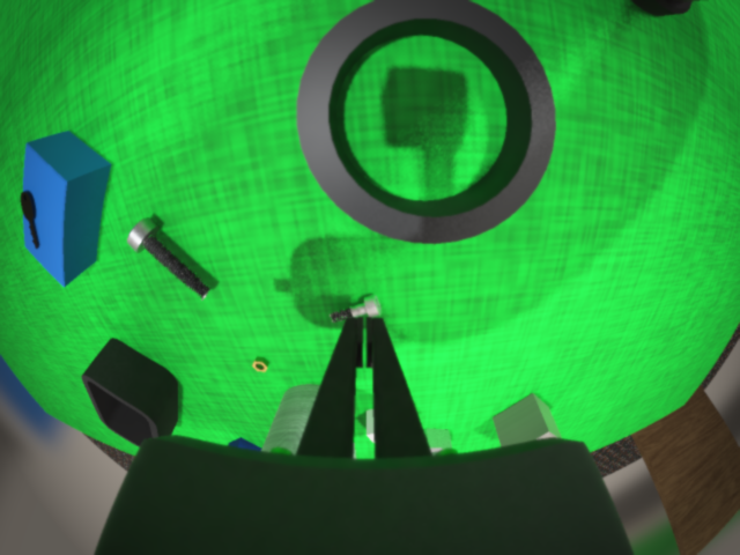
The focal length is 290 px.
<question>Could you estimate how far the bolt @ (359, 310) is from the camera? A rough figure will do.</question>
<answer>15 centimeters</answer>
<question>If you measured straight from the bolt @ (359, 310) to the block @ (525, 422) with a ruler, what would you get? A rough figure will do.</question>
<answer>17 centimeters</answer>
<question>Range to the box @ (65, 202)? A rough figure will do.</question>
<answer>9 centimeters</answer>
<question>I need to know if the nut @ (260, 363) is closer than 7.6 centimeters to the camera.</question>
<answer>nope</answer>
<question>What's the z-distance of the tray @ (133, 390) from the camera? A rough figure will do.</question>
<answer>16 centimeters</answer>
